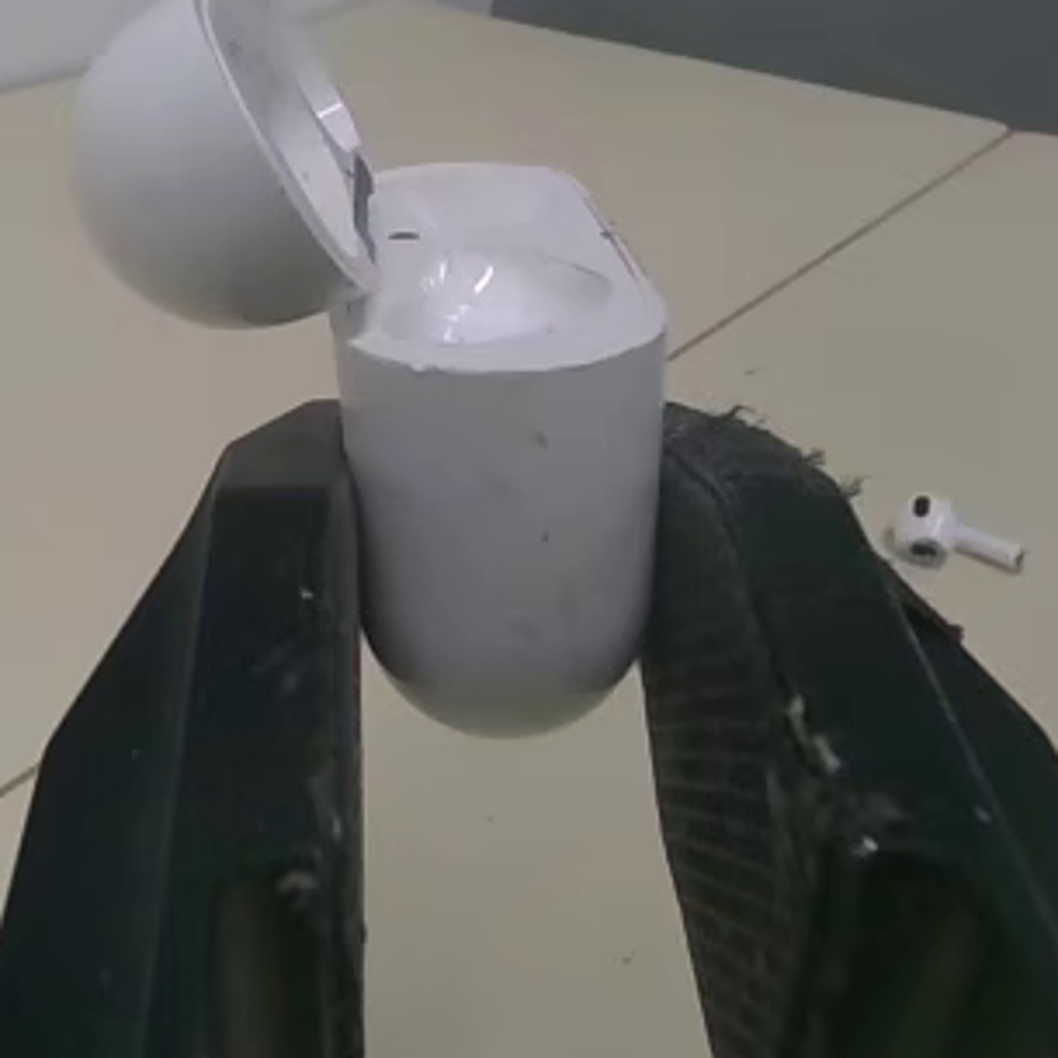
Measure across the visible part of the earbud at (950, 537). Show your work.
Real size ≈ 3.0 cm
Endpoints: (897, 519), (1022, 561)
Size in pixels = √((1022 - 897)² + (561 - 519)²) = 132 px
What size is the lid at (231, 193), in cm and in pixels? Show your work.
Real size ≈ 2.0 cm
Endpoints: (129, 24), (305, 314)
Size in pixels = √((305 - 129)² + (314 - 24)²) = 339 px
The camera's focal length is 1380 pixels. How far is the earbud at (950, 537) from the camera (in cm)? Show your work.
Distance from the camera = focal length · real size / size in pixels = 1380 · 3.0 / 132 = 31.4 cm
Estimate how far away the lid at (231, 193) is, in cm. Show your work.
Distance from the camera = focal length · real size / size in pixels = 1380 · 2.0 / 339 = 8.1 cm
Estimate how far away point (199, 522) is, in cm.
7.7
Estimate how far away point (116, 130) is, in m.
0.08
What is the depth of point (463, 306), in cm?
7.9
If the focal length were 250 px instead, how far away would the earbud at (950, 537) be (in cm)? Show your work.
Distance from the camera = focal length · real size / size in pixels = 250 · 3.0 / 132 = 5.7 cm
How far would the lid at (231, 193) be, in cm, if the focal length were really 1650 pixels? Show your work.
Distance from the camera = focal length · real size / size in pixels = 1650 · 2.0 / 339 = 9.7 cm
